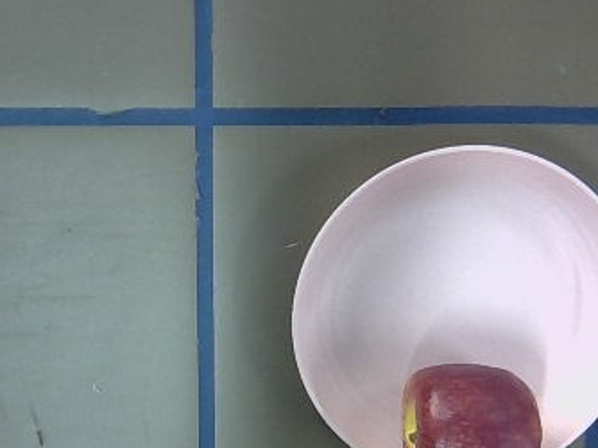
Depth estimate for the surface at x=188, y=88, please. I need it in centimetres.
46.8
Camera distance of the surface at x=493, y=377 (centimetres)?
44.9
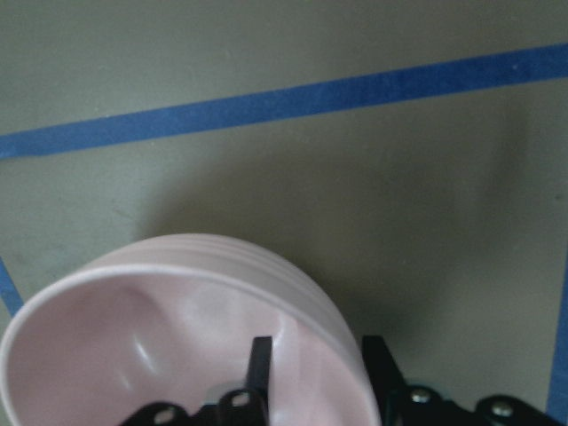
Depth estimate for the surface at x=476, y=400, please. I need it in centimetres.
18.1
Camera distance of the surface at x=163, y=235 (centimetres)?
16.1
